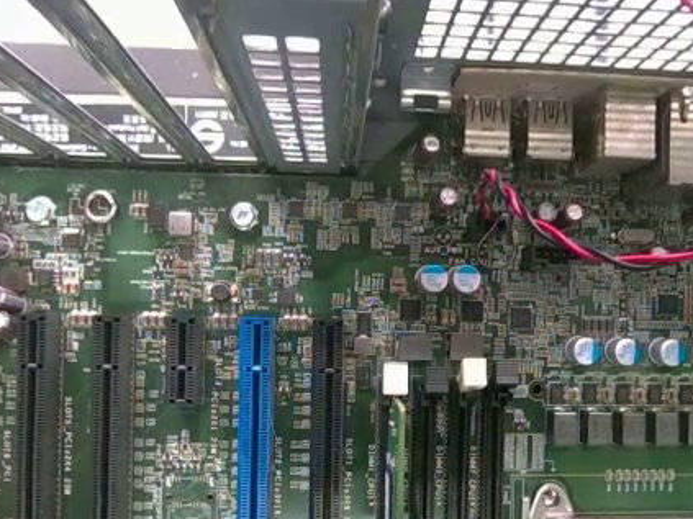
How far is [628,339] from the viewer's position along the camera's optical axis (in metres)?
0.19

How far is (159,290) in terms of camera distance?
193mm

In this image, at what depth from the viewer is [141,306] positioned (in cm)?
19.3

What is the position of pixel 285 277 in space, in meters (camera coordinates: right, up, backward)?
(-0.018, -0.006, -0.194)

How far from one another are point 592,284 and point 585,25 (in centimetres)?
8.4

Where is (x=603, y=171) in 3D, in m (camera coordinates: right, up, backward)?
(0.075, 0.026, -0.186)

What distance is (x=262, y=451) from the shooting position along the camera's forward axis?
0.18 meters

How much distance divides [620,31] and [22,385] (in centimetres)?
17.9

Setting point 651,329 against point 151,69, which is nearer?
point 151,69

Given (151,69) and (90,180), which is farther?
(90,180)

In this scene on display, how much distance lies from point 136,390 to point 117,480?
0.03 metres

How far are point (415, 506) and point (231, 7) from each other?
14.7 centimetres

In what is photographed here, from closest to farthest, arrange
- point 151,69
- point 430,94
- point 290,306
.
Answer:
point 151,69
point 430,94
point 290,306

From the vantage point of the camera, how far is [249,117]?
14.4 centimetres

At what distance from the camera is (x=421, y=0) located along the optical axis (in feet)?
0.43

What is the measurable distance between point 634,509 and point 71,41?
0.19 meters

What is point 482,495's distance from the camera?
18.6cm

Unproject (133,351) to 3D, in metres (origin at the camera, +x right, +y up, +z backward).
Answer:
(-0.062, -0.027, -0.190)

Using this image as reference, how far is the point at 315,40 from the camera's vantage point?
0.10 m

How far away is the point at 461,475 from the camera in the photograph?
0.19 meters

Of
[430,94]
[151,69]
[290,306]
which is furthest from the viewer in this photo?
[290,306]

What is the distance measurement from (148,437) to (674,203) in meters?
0.18
